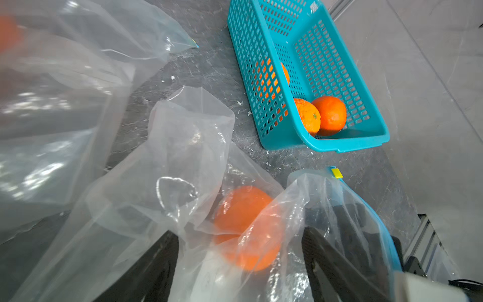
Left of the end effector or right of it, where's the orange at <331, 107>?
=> right
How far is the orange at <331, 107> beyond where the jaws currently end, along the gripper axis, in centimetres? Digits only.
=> 24.9
